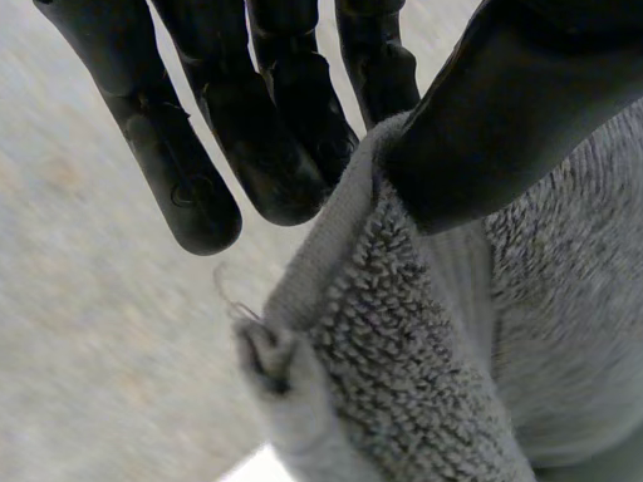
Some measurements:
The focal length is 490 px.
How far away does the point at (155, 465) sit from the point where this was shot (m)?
About 0.583 m

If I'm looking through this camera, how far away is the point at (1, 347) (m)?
About 0.548 m

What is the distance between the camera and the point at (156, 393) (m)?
About 0.593 m

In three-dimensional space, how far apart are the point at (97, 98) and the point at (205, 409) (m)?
About 0.400 m

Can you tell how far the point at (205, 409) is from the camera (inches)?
About 24.0 in

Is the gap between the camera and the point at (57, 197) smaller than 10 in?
Nope

